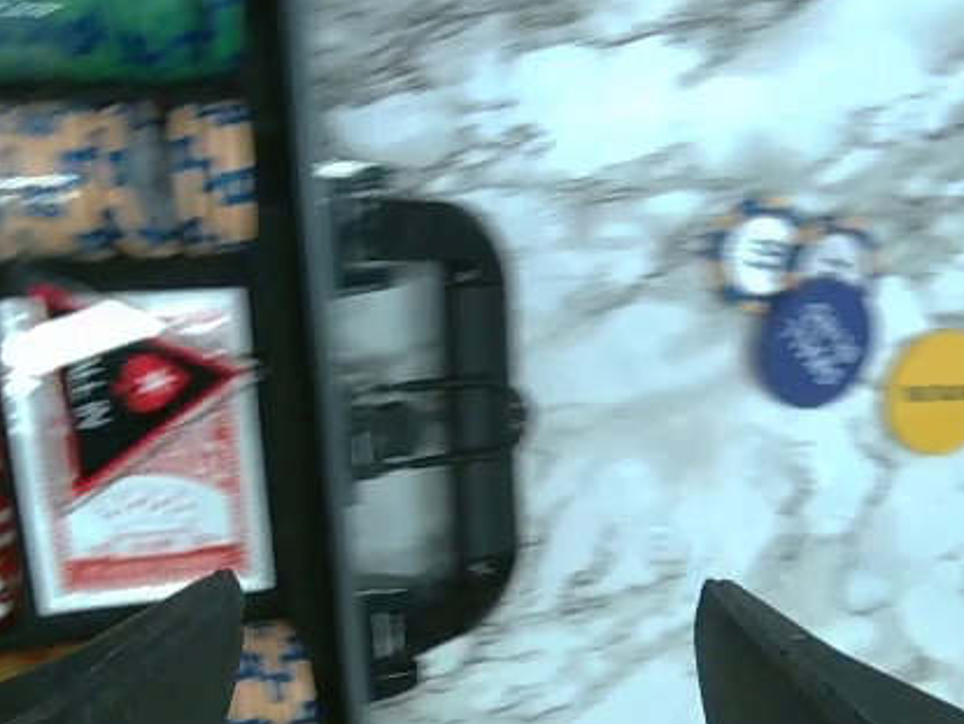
### How much further along its pointing direction must the tool tip go to reach the level of the dark blue disc at (813, 338)? A rough figure will do. Reply in plain English.
Depth-wise, along the approach, the dark blue disc at (813, 338) lies in front of the fingers by 0.17 metres.

### Horizontal alignment with the yellow BIG BLIND disc at (944, 382) requires moving which way, left or right? Reply in plain English.
Relative to the end effector, the yellow BIG BLIND disc at (944, 382) falls on the right.

### Tell me the along-axis distance from the gripper's tips to the yellow BIG BLIND disc at (944, 382). A rough figure will do. Reply in plain English.
The yellow BIG BLIND disc at (944, 382) lies ahead of the gripper tips, along the gripper axis, by 0.17 metres.

### For the dark blue disc at (813, 338), what's the left/right correction for the gripper? A rough figure will do. Reply in plain English.
The lateral shift required before the jaws line up with the dark blue disc at (813, 338) is 0.12 metres to the right.

